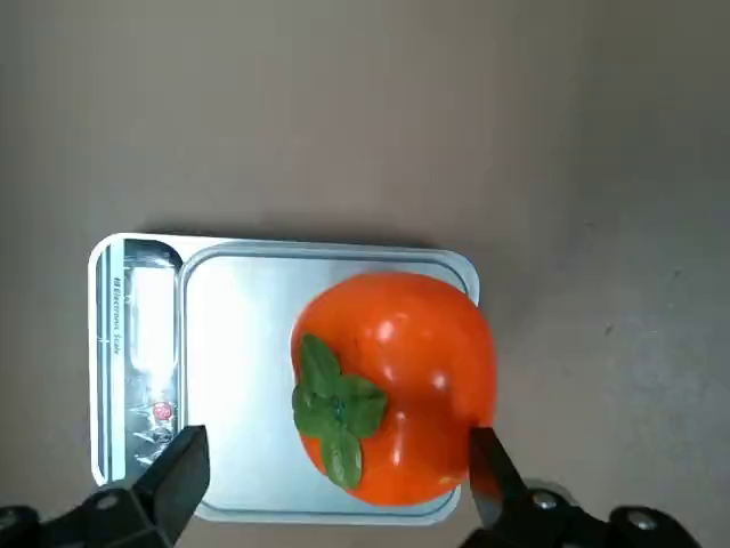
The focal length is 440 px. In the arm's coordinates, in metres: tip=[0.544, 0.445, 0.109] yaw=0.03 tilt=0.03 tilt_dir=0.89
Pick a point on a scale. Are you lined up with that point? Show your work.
Scale: at (229, 378)
Going straight down, the gripper lands at: (342, 430)
Offset right in the picture ≈ -0.060 m
Offset up in the picture ≈ -0.003 m
Picture right, in the arm's axes = (cos(yaw), sin(yaw)) = (cos(0.03), sin(0.03)) = (1.000, 0.030)
Picture up, in the arm's axes = (-sin(yaw), cos(yaw)) = (-0.030, 1.000)
Move = offset right × picture right + offset up × picture up = -0.060 × (1.000, 0.030) + (-0.003) × (-0.030, 1.000) = (-0.060, -0.005) m
New position = tip + move = (0.544, 0.445) + (-0.060, -0.005) = (0.484, 0.440) m
Distance to move = √((-0.060)² + (-0.005)²) = 0.060 m
Lined up (within 0.02 m)? 0.060 ≥ 0.02, so no
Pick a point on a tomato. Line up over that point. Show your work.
Tomato: at (394, 383)
Going straight down, the gripper lands at: (342, 430)
Offset right in the picture ≈ 0.017 m
Offset up in the picture ≈ 0.022 m
Picture right, in the arm's axes = (cos(yaw), sin(yaw)) = (cos(0.03), sin(0.03)) = (1.000, 0.030)
Picture up, in the arm's axes = (-sin(yaw), cos(yaw)) = (-0.030, 1.000)
Move = offset right × picture right + offset up × picture up = 0.017 × (1.000, 0.030) + 0.022 × (-0.030, 1.000) = (0.016, 0.023) m
New position = tip + move = (0.544, 0.445) + (0.016, 0.023) = (0.560, 0.468) m
Distance to move = √(0.016² + 0.023²) = 0.028 m
Lined up before the move (within 0.02 m)? 0.028 ≥ 0.02, so no
